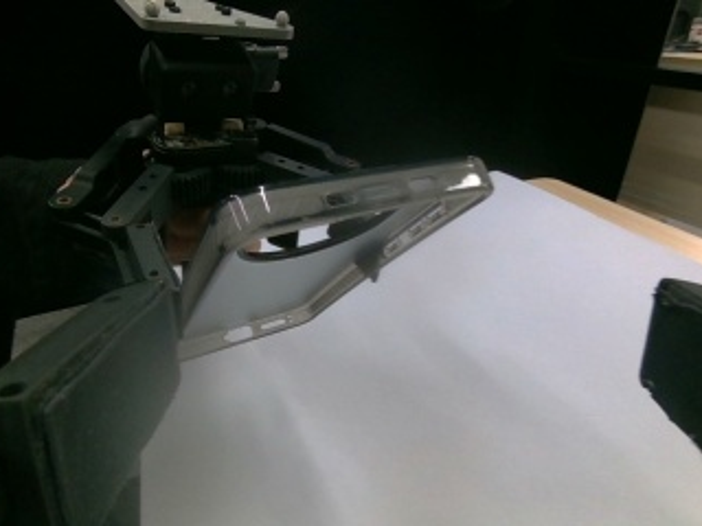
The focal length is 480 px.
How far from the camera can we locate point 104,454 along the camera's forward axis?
0.065 metres

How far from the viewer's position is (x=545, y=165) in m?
1.519

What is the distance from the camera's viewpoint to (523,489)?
9.73 inches

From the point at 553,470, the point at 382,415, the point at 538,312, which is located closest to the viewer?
the point at 553,470

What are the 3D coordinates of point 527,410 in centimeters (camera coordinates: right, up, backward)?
(11.1, -9.3, -29.5)

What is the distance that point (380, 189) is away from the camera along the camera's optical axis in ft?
0.353

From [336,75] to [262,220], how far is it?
40.79 inches

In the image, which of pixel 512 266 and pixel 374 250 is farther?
pixel 512 266

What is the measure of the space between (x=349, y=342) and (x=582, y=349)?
6.75 inches

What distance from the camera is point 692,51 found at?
155.3 centimetres

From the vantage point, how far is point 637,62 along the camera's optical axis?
119.8cm

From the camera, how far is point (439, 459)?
267 mm

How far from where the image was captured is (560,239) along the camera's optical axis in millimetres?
500

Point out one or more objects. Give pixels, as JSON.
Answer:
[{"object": "case", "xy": [341, 239]}]

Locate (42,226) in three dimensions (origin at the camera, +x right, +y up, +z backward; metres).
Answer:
(-0.188, 0.022, -0.295)

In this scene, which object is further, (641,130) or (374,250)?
(641,130)

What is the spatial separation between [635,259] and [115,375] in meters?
0.497

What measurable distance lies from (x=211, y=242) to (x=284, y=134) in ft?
0.507
